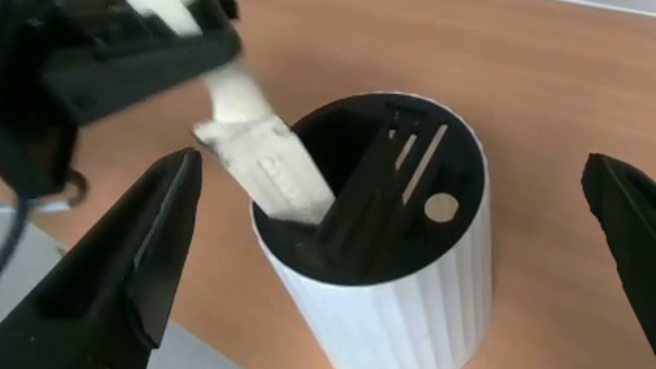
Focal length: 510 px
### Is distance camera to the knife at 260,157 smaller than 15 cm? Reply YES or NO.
NO

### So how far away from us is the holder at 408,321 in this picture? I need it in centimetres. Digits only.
30.5

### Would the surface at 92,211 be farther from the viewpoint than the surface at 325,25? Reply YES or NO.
NO

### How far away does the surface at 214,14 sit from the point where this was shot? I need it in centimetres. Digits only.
21.2

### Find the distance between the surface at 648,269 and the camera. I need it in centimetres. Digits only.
9.2

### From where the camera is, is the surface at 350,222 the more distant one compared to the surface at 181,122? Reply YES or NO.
NO

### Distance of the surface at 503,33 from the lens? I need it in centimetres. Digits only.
65.8

